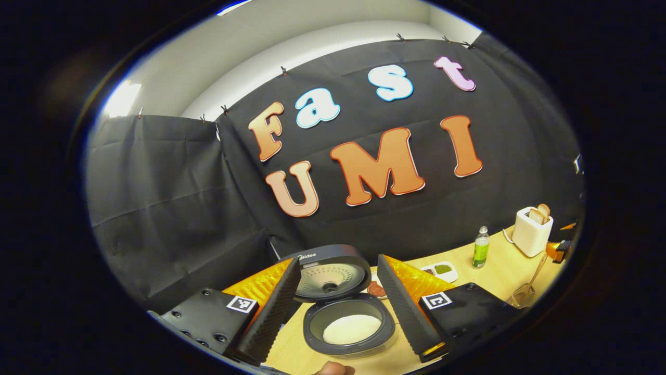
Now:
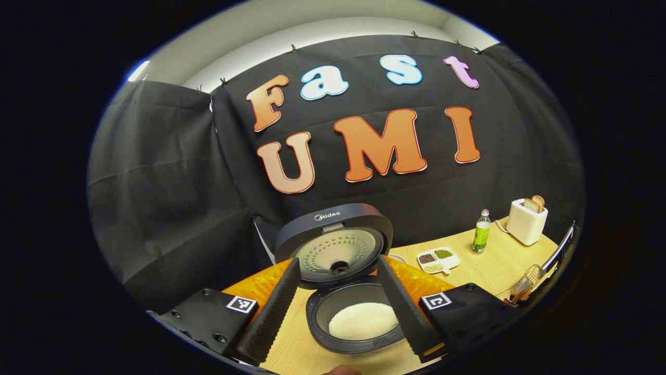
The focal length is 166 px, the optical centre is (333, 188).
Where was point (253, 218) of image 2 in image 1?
[269, 238]
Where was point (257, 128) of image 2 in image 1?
[262, 158]
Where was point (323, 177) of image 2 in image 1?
[326, 201]
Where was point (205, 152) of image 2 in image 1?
[219, 182]
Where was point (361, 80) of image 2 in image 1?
[351, 101]
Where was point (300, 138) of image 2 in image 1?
[301, 167]
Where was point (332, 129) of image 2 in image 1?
[329, 157]
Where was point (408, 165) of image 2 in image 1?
[405, 186]
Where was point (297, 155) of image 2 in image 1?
[301, 183]
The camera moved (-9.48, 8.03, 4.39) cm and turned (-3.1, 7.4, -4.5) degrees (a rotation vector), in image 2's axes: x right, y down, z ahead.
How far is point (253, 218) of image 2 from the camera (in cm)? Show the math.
Match in image 1: (269, 238)
Lens distortion: too large to triangulate
Depth by eye ≈ 96.5 cm
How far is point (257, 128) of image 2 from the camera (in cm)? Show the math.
Match in image 1: (262, 158)
Lens distortion: too large to triangulate
Depth by eye ≈ 80.6 cm
